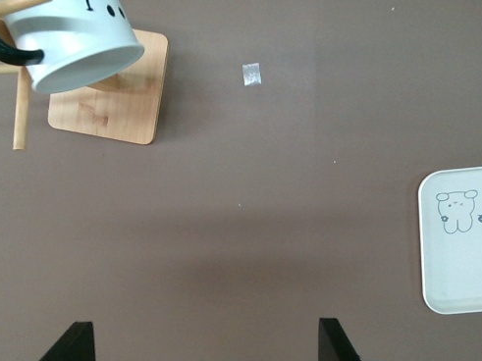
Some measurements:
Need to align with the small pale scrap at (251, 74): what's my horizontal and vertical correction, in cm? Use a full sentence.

The in-plane displacement between the gripper axis and the small pale scrap at (251, 74) amounts to 3.7 cm to the right and 18.7 cm up.

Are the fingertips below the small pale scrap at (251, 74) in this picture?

Yes.

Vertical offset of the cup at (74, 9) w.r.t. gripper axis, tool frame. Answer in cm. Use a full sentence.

Measured in the wrist cam image, the cup at (74, 9)'s vertical distance from the end effector's aim line is 18.0 cm up.

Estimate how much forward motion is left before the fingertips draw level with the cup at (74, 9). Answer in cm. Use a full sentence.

The along-axis distance from the fingertips to the cup at (74, 9) works out to 12.9 cm.

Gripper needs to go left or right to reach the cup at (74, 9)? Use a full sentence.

With respect to the fingers, the cup at (74, 9) is located on the left.

